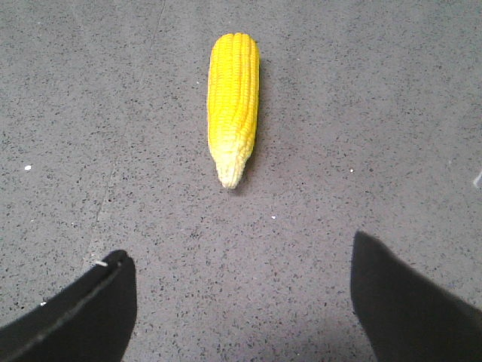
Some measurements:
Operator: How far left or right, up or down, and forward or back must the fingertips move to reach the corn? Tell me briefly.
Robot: The fingertips need to go 0.009 m to the left, 0.028 m up and 0.254 m forward.
